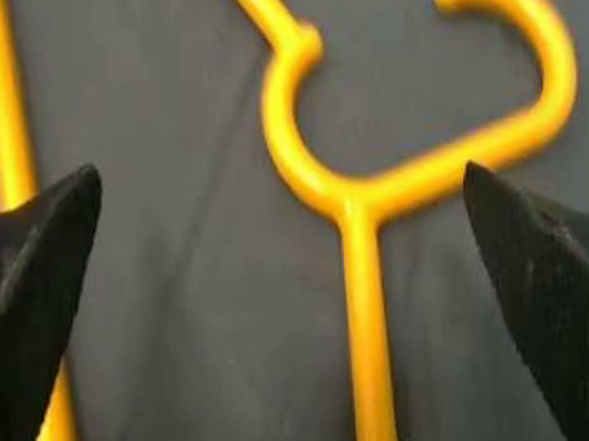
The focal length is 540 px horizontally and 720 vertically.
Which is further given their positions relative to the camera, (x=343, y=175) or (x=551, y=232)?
(x=343, y=175)

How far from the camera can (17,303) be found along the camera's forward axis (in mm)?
84

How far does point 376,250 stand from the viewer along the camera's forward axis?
0.598 feet

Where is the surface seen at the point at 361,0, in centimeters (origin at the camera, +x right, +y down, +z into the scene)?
(2.8, -7.0, 23.1)

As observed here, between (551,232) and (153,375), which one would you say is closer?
(551,232)

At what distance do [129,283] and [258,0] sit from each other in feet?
0.312

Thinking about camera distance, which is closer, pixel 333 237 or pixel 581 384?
pixel 581 384

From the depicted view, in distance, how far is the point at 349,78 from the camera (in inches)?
8.44

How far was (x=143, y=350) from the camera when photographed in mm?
162

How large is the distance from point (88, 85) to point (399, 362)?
12.9 cm

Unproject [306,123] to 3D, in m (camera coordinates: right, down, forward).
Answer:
(0.004, -0.028, 0.202)

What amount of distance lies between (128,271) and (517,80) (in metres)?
0.167

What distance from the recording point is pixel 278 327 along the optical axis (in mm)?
173

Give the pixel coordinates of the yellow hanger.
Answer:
(346,205)

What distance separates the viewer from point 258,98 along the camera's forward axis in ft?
0.655

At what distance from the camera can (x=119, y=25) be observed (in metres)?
0.198

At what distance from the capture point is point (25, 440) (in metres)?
0.086

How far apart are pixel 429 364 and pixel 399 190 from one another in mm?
44
